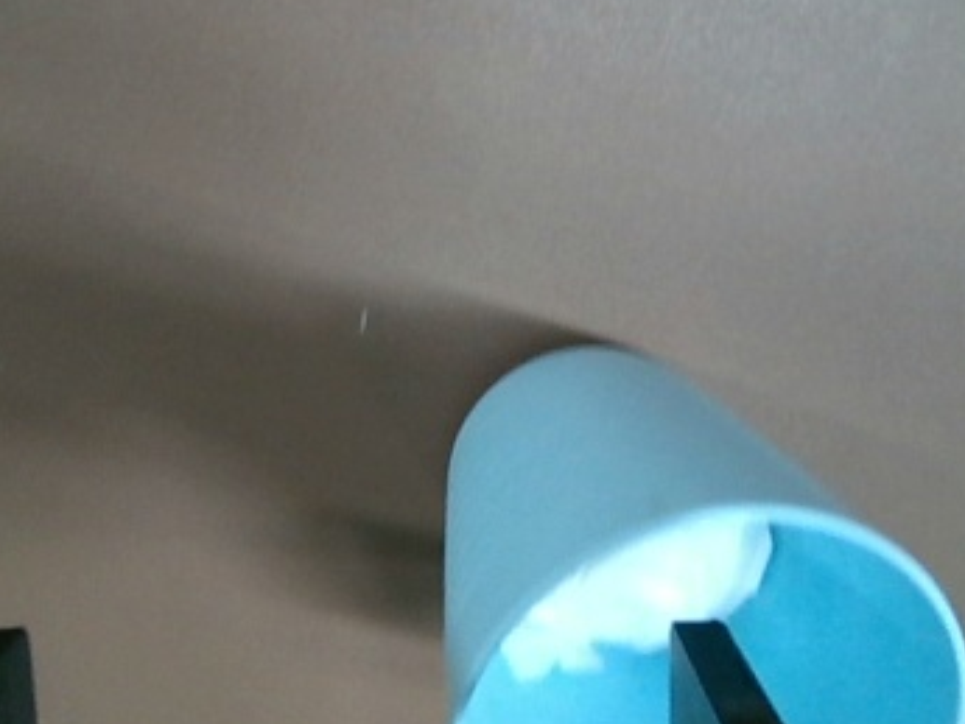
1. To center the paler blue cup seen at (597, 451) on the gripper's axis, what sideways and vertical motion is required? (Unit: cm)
right 3.8 centimeters, then up 2.5 centimeters
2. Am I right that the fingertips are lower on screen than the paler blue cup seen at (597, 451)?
yes
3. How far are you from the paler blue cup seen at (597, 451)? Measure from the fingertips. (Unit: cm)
4.7 centimeters
